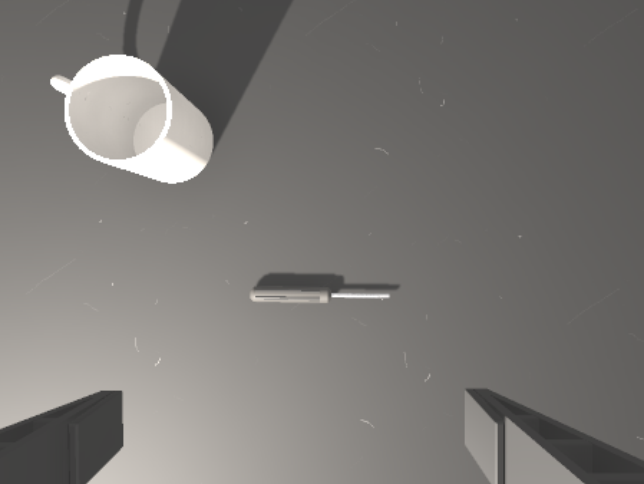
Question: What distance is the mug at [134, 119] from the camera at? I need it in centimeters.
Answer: 44.7

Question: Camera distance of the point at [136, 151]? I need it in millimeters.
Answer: 456

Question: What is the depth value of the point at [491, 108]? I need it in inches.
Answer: 17.7

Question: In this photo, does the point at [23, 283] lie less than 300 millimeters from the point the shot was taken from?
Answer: no

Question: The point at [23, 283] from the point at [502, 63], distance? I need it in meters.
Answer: 0.467

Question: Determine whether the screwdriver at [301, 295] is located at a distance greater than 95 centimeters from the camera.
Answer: no

